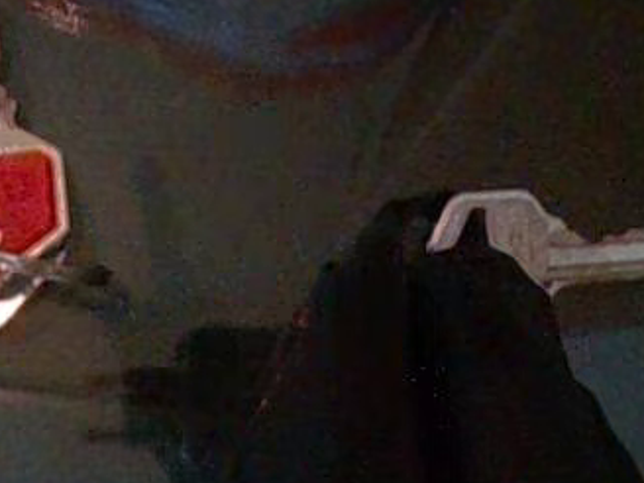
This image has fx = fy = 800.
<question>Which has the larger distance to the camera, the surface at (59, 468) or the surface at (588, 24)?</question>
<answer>The surface at (588, 24)</answer>
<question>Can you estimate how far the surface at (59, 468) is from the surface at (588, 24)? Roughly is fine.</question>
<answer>11 cm</answer>
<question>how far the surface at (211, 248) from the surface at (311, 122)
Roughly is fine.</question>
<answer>3 cm</answer>
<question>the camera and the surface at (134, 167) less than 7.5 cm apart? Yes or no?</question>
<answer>No</answer>
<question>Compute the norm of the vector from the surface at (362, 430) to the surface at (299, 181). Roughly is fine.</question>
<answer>7 cm</answer>
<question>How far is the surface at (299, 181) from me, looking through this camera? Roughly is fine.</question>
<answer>12 cm</answer>
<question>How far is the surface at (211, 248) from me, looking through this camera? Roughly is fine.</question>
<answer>12 cm</answer>
